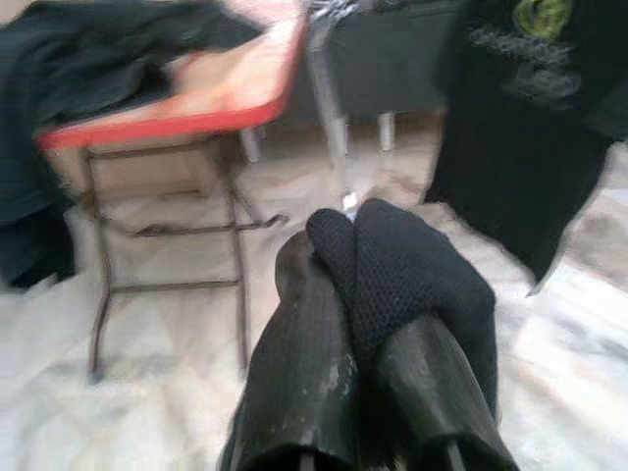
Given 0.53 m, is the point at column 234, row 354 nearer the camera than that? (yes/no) no
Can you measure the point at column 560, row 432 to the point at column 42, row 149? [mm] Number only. 991
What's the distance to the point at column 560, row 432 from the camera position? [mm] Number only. 788
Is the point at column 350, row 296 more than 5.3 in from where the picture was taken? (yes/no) no
